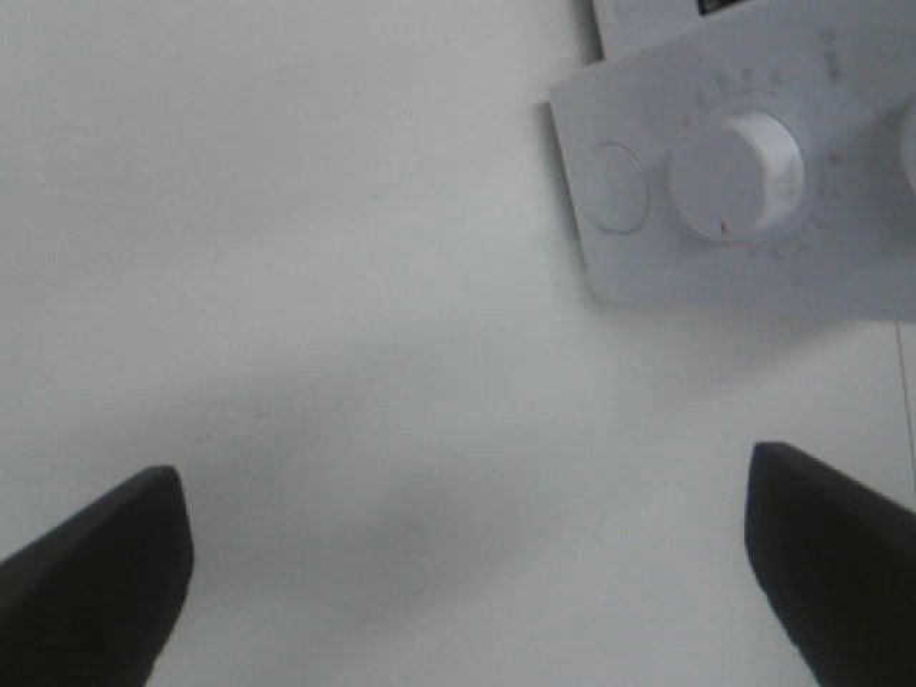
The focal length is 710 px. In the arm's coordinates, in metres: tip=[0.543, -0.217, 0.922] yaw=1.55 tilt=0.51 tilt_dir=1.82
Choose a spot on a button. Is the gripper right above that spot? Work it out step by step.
Button: pixel (619, 188)
Where the gripper would land: (243, 334)
Error right in the picture ≈ 0.136 m
Error up in the picture ≈ 0.051 m
Picture right, in the arm's axes = (cos(yaw), sin(yaw)) = (cos(1.55), sin(1.55)) = (0.021, 1.000)
Picture up, in the arm's axes = (-sin(yaw), cos(yaw)) = (-1.000, 0.021)
Move = error right · picture right + error up · picture up = 0.136 · (0.021, 1.000) + 0.051 · (-1.000, 0.021) = (-0.048, 0.137) m
Target = tip + move = (0.543, -0.217) + (-0.048, 0.137) = (0.495, -0.080) m
Distance to move = √((-0.048)² + 0.137²) = 0.145 m
Lined up (within 0.02 m)? 0.145 ≥ 0.02, so no
